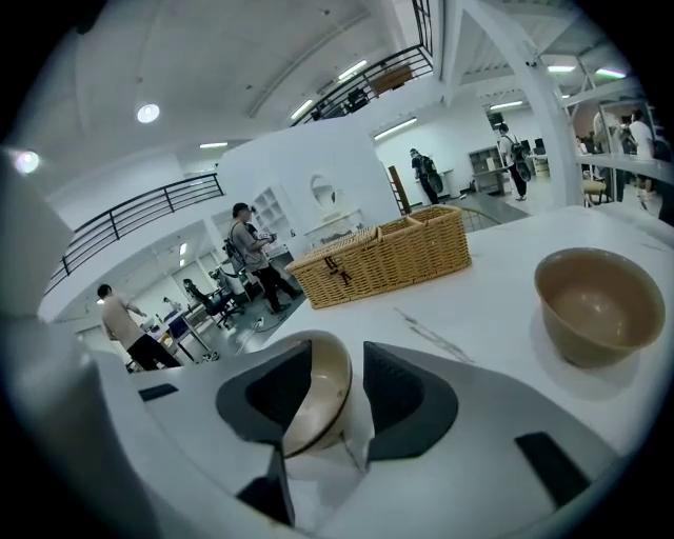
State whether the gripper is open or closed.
The gripper is open, with a gap between its fingers.
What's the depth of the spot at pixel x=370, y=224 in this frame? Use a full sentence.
From the lens, the spot at pixel x=370, y=224 is about 2.52 meters away.
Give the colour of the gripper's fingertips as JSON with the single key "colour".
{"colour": "black"}
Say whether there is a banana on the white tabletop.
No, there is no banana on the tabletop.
